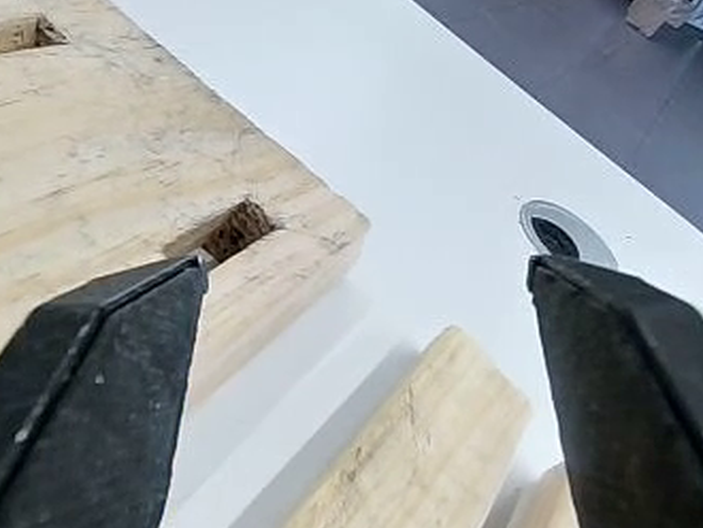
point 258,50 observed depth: 30.4 centimetres
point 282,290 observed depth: 17.2 centimetres
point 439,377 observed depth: 18.6 centimetres
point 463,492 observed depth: 16.3 centimetres
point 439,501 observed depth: 15.8 centimetres
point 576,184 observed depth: 36.8 centimetres
